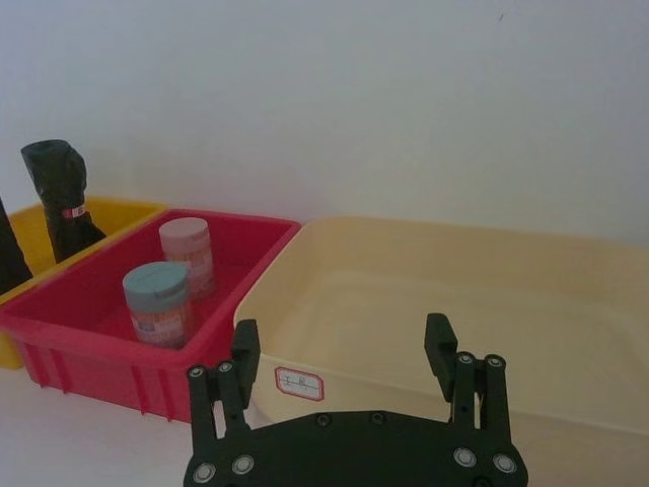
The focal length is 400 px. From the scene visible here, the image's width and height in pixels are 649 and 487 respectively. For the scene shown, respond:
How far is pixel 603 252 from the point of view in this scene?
1.277ft

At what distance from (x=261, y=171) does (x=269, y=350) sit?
220mm

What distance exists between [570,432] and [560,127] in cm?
28.3

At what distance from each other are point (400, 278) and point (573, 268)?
17.9cm

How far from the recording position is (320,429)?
0.111 metres

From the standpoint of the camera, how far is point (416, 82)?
1.258 feet

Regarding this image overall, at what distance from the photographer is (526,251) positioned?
1.357ft

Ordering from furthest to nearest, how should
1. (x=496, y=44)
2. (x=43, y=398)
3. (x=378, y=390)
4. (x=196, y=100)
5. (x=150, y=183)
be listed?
(x=150, y=183) > (x=196, y=100) > (x=496, y=44) > (x=43, y=398) > (x=378, y=390)

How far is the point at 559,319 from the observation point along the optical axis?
0.403 meters

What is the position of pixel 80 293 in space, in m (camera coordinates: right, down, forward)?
(-0.231, 0.047, 0.372)

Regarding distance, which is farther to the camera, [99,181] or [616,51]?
[99,181]

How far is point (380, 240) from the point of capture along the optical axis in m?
0.458

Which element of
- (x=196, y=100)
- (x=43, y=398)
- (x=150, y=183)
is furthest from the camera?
(x=150, y=183)

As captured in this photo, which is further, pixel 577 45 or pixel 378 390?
pixel 577 45

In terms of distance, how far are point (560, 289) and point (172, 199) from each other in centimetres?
47.5

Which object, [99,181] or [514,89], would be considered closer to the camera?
[514,89]

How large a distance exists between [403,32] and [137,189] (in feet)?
1.265

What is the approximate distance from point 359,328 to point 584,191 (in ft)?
0.848

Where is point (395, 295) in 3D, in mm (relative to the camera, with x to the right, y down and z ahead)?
(78, 59, 446)

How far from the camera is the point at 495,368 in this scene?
0.467ft

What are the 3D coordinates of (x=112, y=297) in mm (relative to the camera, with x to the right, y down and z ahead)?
(-220, 56, 406)

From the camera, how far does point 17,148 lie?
0.558m

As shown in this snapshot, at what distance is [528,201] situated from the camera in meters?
0.405
